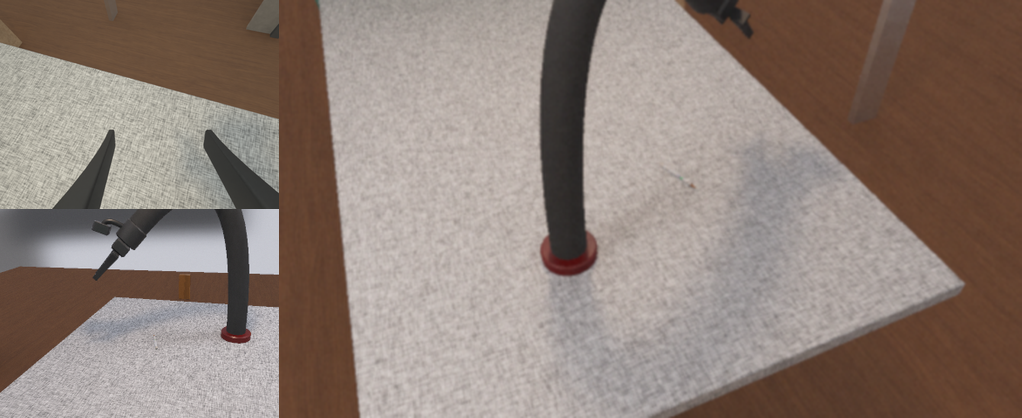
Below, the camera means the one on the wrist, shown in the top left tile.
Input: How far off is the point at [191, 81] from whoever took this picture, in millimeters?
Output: 1362 millimeters
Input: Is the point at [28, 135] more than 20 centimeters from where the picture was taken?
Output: yes
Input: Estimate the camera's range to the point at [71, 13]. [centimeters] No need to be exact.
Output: 175 centimeters
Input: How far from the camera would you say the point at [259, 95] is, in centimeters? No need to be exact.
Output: 128 centimeters
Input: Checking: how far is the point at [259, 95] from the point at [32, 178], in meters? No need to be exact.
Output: 1.48 meters
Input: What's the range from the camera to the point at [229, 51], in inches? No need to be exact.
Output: 57 inches
